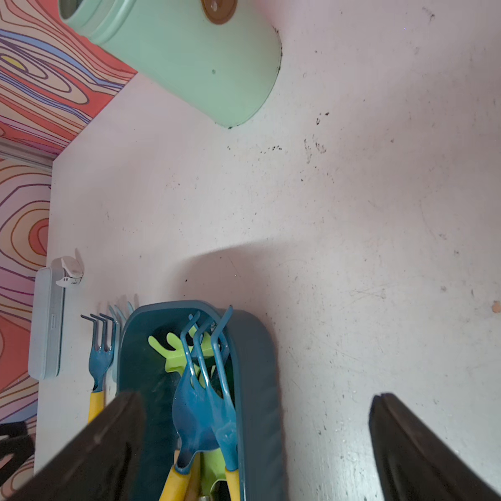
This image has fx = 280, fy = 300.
Input: lateral offset of the mint-green cup near (186, 56) from the gripper fingers in cm? Leave out the unit. Count left as positive.
Output: +6.3
Input: If the jaws kept going straight ahead, would they pass within 4 cm of the teal storage box near (254, 389)? Write 1 for yes and 0 for no.
Output: 0
Input: On the wrist camera, does the arm need to shift up or down to be pointed dead at the mint-green cup near (186, 56)?
Output: up
Input: Along the approach direction, how far is the mint-green cup near (186, 56) past the fingertips in cm? Leave out the unit.
Output: 20.5
